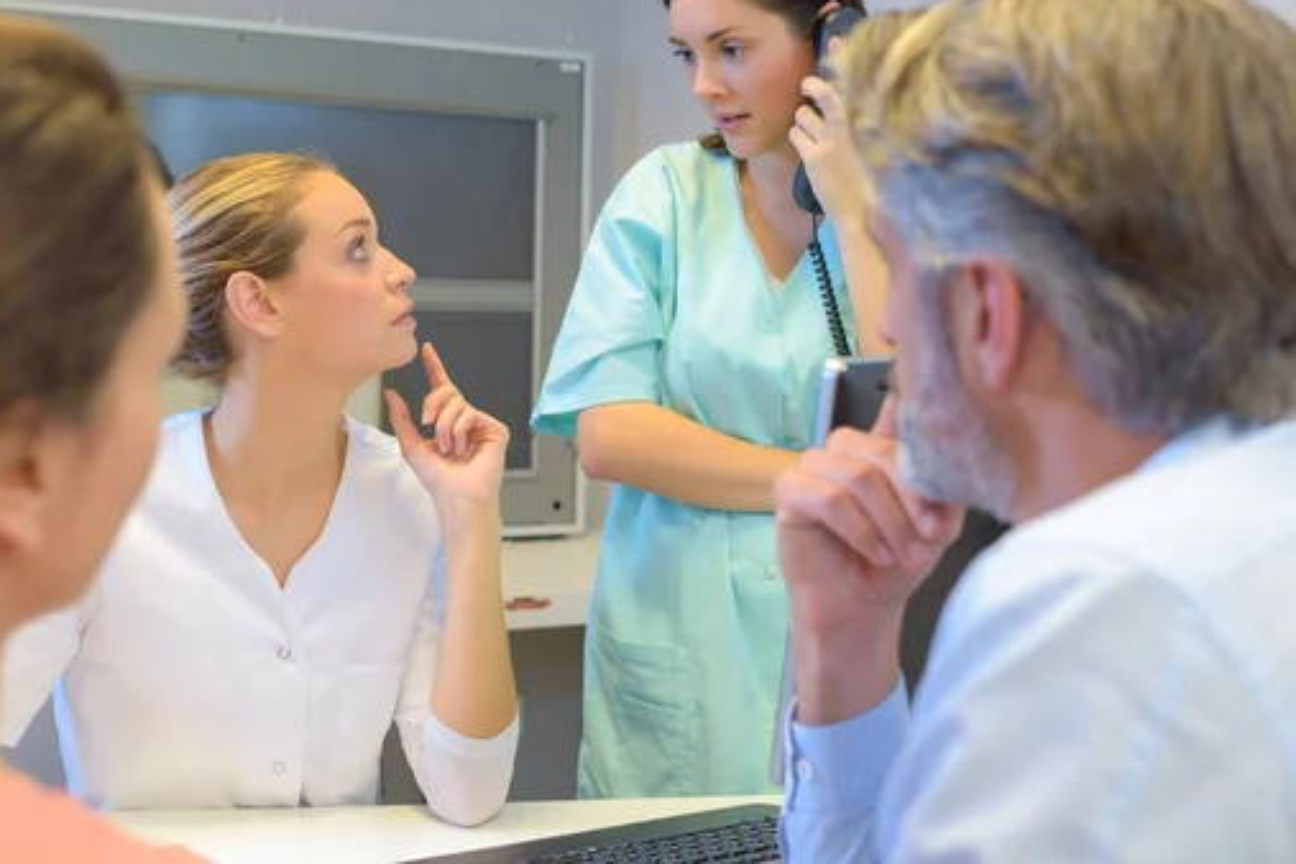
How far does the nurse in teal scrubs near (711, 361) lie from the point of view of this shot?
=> About 256.1 cm.
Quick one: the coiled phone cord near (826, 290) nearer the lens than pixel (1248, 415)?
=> No.
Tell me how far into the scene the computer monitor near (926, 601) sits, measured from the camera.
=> About 196.5 cm.
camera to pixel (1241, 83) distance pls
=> About 155.6 cm.
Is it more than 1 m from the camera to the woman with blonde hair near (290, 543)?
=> Yes.
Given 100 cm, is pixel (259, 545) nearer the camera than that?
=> No.
